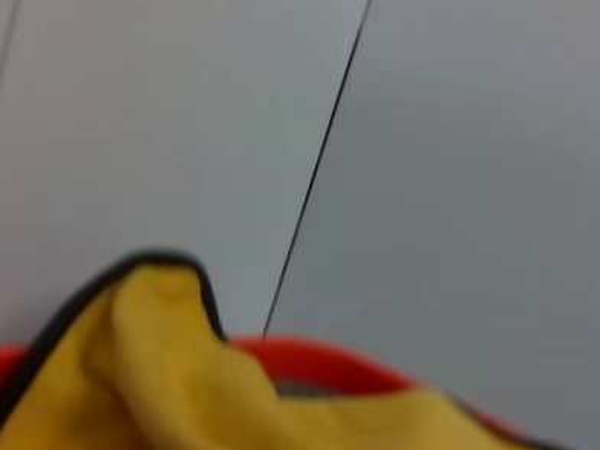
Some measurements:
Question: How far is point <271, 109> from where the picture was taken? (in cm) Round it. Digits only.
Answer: 64

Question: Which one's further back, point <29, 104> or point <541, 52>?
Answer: point <541, 52>

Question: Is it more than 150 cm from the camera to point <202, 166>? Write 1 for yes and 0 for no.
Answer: 0

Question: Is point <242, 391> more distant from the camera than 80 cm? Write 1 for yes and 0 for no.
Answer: 0

